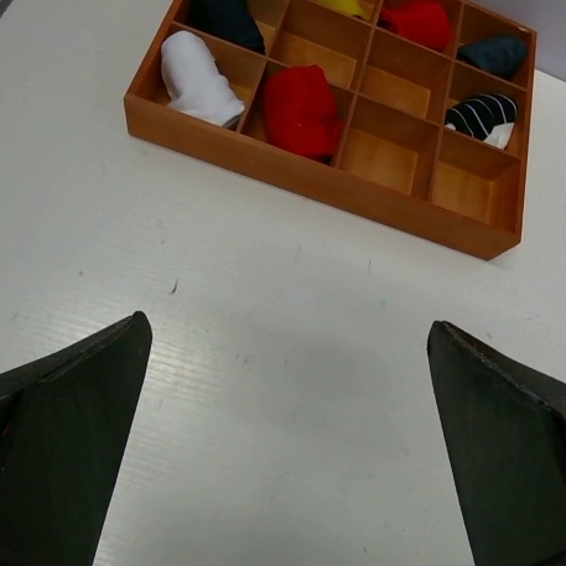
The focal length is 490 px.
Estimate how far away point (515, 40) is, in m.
0.50
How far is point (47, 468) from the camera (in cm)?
9.2
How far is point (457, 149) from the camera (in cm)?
45.8
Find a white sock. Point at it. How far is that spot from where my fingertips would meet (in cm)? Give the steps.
Where the fingertips would meet: at (288, 329), depth ~ 14.9 cm
White sock: at (201, 92), depth ~ 37.8 cm
Forward = object depth - fingertip depth = 37.8 - 14.9 = 22.9 cm
Right of the fingertips ~ -7.8 cm
Down from the fingertips ~ -15.8 cm
Straight-line distance = sqrt(forward**2 + right**2 + down**2) = sqrt(22.9**2 + (-7.8)**2 + (-15.8)**2) = 28.9 cm
